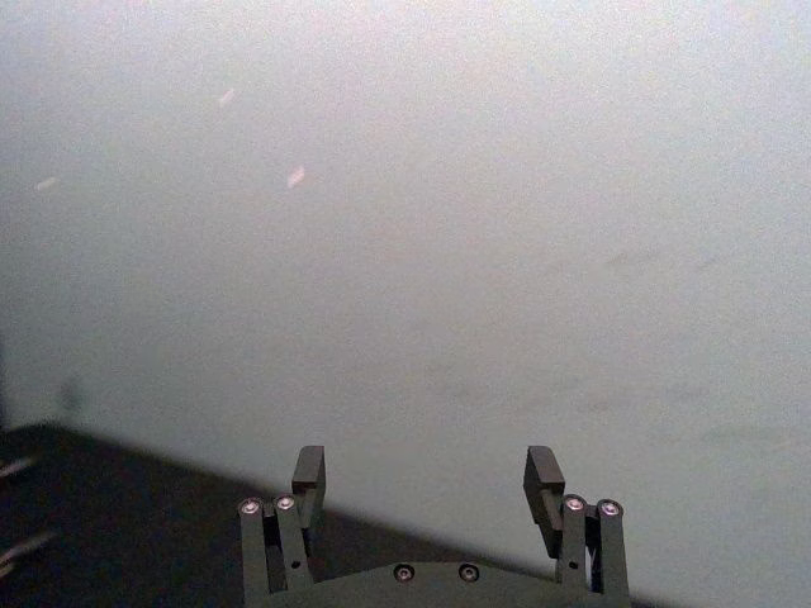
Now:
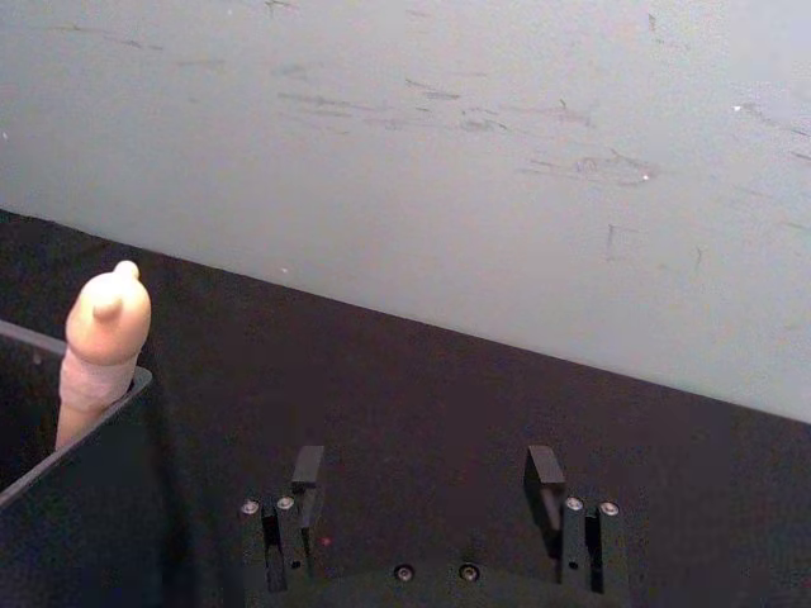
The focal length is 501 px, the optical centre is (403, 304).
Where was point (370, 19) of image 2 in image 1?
[495, 333]
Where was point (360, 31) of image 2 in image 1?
[488, 341]
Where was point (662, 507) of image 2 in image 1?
out of view
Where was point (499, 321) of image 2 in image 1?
[654, 579]
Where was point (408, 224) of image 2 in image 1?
hidden
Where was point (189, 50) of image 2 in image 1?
[358, 358]
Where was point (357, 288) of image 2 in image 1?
[508, 542]
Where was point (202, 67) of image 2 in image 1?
[368, 370]
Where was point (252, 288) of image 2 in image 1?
[415, 546]
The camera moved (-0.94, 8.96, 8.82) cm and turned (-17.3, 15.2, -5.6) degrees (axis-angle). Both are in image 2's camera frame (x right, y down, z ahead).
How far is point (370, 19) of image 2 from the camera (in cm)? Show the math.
Same point in image 1: (495, 333)
Lens distortion: small
Without the rotation = (495, 333) rotated by (17.3, -15.2, 5.6) degrees = (365, 182)
Disparity in y = 182 − 19 = 163 px
Pixels from centre = 182 − 304 = -122 px
Depth = (focal length × move down − pixels from centre × move ahead) / disparity = (501 × 8.96 − (-122) × 8.82) / 163 = (4488.96 − (-1076.04)) / 163 = 5565 / 163 = 34.1 cm
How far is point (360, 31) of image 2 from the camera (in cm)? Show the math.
Same point in image 1: (488, 341)
Lens distortion: small
Without the rotation = (488, 341) rotated by (17.3, -15.2, 5.6) degrees = (357, 189)
Disparity in y = 189 − 31 = 158 px
Pixels from centre = 189 − 304 = -115 px
Depth = (focal length × move down − pixels from centre × move ahead) / disparity = (501 × 8.96 − (-115) × 8.82) / 158 = (4488.96 − (-1014.3)) / 158 = 5503.26 / 158 = 34.8 cm
